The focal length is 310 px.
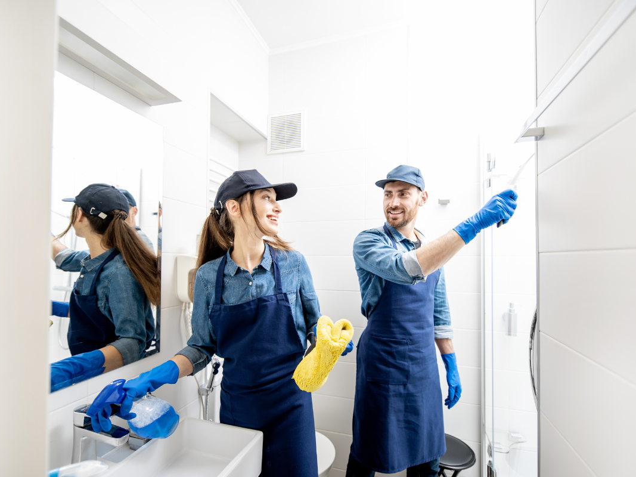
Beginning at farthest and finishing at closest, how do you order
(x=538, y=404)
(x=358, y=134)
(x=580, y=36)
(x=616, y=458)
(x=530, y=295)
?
(x=358, y=134), (x=530, y=295), (x=538, y=404), (x=580, y=36), (x=616, y=458)

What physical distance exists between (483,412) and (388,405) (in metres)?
0.65

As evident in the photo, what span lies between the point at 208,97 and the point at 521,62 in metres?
1.27

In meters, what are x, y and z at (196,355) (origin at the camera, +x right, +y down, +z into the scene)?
(-0.42, 0.41, 1.09)

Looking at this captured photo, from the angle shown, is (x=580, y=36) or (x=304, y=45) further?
(x=304, y=45)

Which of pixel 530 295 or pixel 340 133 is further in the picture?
pixel 340 133

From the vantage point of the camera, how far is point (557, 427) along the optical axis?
2.10ft

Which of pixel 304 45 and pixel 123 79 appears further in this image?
pixel 304 45

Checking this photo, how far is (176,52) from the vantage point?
4.00ft

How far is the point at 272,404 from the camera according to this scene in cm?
107

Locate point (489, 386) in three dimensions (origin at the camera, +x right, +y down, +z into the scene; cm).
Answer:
(80, 69, 147)

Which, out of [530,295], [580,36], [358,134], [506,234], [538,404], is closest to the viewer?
[580,36]

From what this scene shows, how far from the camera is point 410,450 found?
1265 mm

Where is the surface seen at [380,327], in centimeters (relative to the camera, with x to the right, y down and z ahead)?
(27, 38, 136)

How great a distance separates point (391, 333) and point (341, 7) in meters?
1.72

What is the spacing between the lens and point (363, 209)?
1821 mm

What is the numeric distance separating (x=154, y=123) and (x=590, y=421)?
1.36 m

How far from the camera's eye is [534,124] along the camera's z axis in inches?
31.6

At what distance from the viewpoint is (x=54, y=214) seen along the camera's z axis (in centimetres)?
75

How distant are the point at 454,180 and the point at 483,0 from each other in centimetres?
95

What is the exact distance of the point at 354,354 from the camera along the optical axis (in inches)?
70.2

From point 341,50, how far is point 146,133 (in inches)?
54.0

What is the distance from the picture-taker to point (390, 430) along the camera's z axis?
1.25 meters
